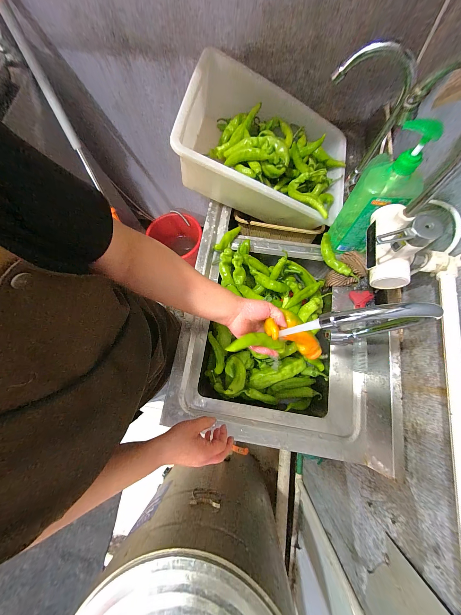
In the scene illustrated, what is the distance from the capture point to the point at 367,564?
47.1 cm

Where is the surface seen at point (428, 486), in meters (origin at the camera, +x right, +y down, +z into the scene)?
(0.342, 0.309, 0.359)

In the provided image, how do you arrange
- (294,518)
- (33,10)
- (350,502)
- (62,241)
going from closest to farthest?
(62,241) → (350,502) → (33,10) → (294,518)

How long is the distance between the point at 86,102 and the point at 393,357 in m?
1.387

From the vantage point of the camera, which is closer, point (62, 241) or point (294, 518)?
point (62, 241)

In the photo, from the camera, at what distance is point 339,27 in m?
0.488

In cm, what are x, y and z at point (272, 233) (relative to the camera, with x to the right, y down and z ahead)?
(13.5, -23.6, 66.6)

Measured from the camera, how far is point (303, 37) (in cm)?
51.7

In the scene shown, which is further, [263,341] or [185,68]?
[185,68]

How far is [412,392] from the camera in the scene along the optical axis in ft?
1.371

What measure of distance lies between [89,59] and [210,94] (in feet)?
1.602

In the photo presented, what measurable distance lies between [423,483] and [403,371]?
0.192 metres

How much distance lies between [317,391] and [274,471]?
88.0 centimetres

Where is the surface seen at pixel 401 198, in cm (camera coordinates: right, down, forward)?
(31.7, -20.2, 38.7)

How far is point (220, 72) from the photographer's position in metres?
0.581

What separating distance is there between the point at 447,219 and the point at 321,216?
0.244m

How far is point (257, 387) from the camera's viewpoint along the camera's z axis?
1.775 ft

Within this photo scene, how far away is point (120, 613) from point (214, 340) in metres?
0.532

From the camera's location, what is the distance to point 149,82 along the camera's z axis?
0.720 meters

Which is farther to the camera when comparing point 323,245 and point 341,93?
point 341,93

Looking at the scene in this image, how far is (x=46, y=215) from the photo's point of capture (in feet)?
0.822

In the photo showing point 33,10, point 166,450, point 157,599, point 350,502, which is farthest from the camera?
point 33,10

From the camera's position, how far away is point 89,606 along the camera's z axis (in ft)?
1.294
